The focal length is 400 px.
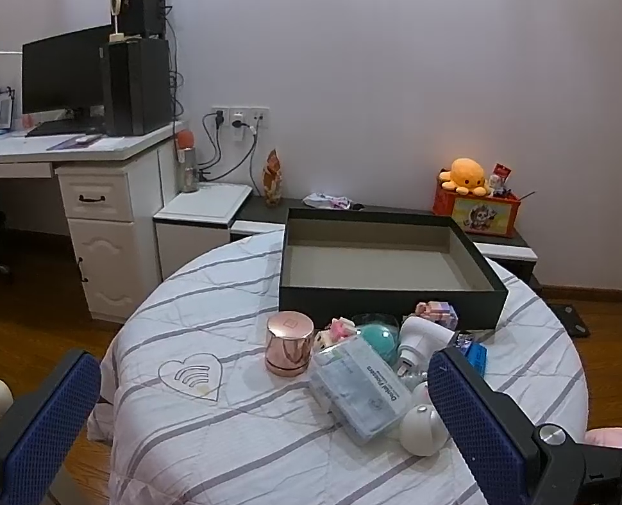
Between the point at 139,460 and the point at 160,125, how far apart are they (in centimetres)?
139.6

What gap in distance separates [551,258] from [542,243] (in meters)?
0.109

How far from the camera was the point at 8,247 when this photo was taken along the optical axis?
1880 millimetres

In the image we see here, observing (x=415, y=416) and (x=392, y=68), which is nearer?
(x=415, y=416)

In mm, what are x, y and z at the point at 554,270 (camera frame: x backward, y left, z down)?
(-1747, -1257, 103)

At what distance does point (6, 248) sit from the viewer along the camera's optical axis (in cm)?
186.3

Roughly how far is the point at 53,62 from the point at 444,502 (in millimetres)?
1913

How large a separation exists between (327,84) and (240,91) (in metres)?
0.361

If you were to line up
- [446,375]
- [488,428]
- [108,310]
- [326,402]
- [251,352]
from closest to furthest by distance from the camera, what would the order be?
[488,428]
[446,375]
[326,402]
[251,352]
[108,310]

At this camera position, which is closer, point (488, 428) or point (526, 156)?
point (488, 428)

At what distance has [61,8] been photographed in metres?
1.340

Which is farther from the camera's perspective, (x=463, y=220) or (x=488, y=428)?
(x=463, y=220)

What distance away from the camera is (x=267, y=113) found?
1.543 m

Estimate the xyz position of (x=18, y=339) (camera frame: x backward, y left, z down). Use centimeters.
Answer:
(-125.7, 116.9, 37.5)

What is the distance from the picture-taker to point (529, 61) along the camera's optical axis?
133.7 centimetres

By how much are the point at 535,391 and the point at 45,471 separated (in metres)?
0.430

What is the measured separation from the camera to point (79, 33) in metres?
1.254

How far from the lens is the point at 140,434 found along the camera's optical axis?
0.295 metres

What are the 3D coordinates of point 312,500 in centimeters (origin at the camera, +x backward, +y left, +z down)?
(-25.6, -0.7, 18.6)

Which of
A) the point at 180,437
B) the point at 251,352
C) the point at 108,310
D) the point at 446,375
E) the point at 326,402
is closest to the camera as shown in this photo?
the point at 446,375

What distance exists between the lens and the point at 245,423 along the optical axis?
31.9cm

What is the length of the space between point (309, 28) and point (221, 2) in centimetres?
37.7

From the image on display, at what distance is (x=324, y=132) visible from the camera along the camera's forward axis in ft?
5.133
